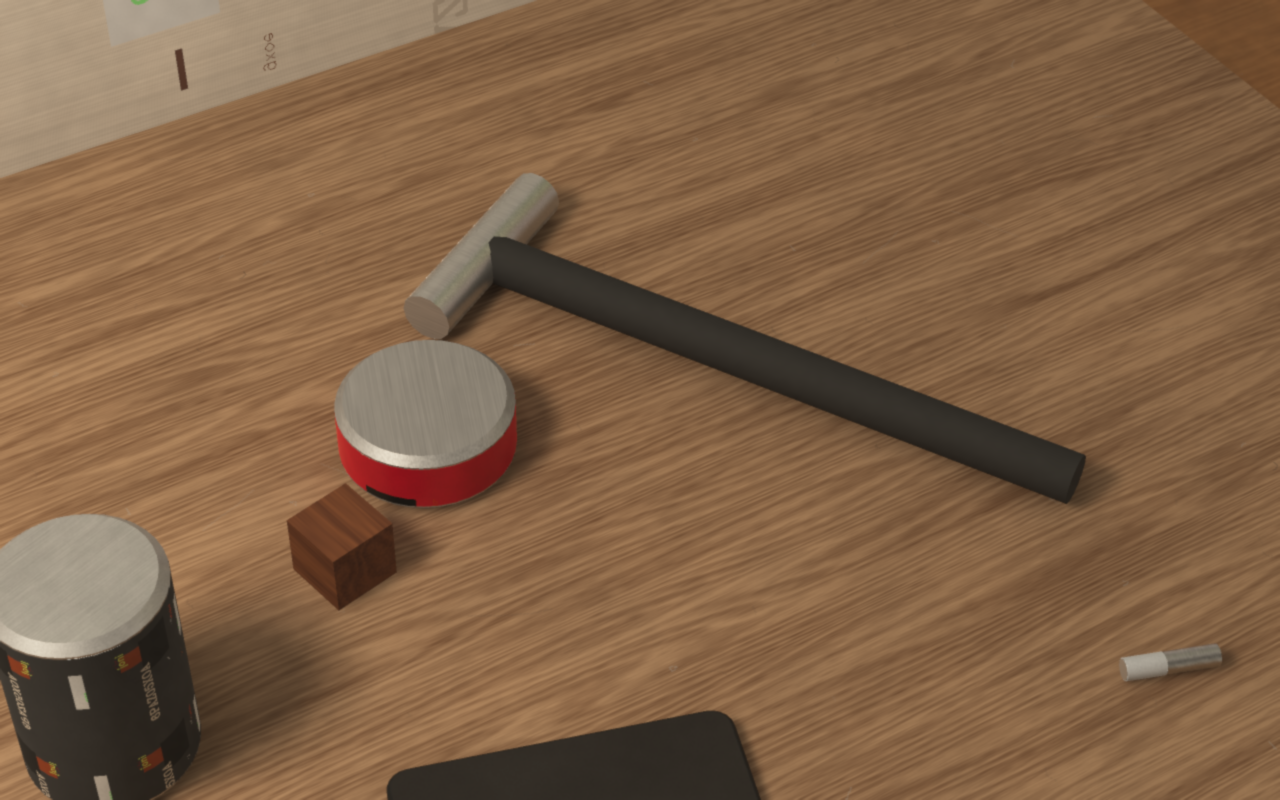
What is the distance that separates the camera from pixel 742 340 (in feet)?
3.68

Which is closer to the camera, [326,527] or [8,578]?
[8,578]

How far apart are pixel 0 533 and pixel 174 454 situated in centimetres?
8.9

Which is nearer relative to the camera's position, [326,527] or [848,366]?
[326,527]

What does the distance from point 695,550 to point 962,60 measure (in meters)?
0.41

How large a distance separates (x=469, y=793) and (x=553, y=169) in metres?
0.42

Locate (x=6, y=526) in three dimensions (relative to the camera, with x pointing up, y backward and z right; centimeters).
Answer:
(-5.9, -106.2, -29.3)

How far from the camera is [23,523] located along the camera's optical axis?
1064 mm

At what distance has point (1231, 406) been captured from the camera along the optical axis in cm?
113.1

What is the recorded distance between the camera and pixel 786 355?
111.5 centimetres

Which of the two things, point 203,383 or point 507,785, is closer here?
point 507,785

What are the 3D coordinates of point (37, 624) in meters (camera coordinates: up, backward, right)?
(-0.086, -0.881, -0.231)

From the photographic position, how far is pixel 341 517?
102.5 cm

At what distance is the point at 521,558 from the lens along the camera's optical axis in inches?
41.49

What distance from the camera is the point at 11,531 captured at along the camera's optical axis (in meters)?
1.06

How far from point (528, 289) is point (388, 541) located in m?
0.19

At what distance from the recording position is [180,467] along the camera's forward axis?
1.09 metres
